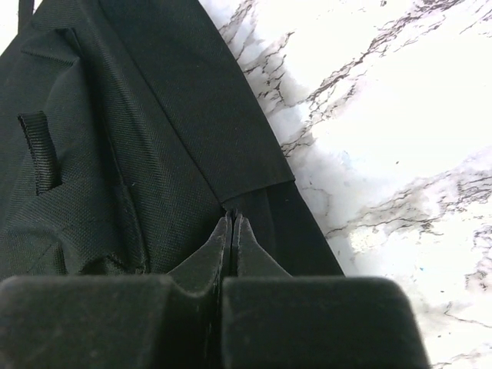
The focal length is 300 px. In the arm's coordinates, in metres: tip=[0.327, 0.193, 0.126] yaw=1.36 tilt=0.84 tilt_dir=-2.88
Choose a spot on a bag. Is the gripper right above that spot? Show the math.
Bag: pixel (137, 136)
Where the gripper would land: (292, 196)
Gap right in the picture ≈ -0.062 m
Gap up in the picture ≈ 0.045 m
Picture right, in the arm's axes = (cos(yaw), sin(yaw)) = (cos(1.36), sin(1.36)) = (0.209, 0.978)
Picture up, in the arm's axes = (-sin(yaw), cos(yaw)) = (-0.978, 0.209)
Move = gap right × picture right + gap up × picture up = -0.062 × (0.209, 0.978) + 0.045 × (-0.978, 0.209) = (-0.057, -0.051) m
Target = tip + move = (0.327, 0.193) + (-0.057, -0.051) = (0.270, 0.142) m
Distance to move = √((-0.057)² + (-0.051)²) = 0.076 m
Lined up (within 0.02 m)? 0.076 ≥ 0.02, so no
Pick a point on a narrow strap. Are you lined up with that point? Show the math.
Narrow strap: pixel (33, 122)
Where the gripper would land: (292, 196)
Gap right in the picture ≈ -0.097 m
Gap up in the picture ≈ 0.052 m
Picture right, in the arm's axes = (cos(yaw), sin(yaw)) = (cos(1.36), sin(1.36)) = (0.209, 0.978)
Picture up, in the arm's axes = (-sin(yaw), cos(yaw)) = (-0.978, 0.209)
Move = gap right × picture right + gap up × picture up = -0.097 × (0.209, 0.978) + 0.052 × (-0.978, 0.209) = (-0.071, -0.084) m
Target = tip + move = (0.327, 0.193) + (-0.071, -0.084) = (0.256, 0.109) m
Distance to move = √((-0.071)² + (-0.084)²) = 0.110 m
Lined up (within 0.02 m)? 0.110 ≥ 0.02, so no
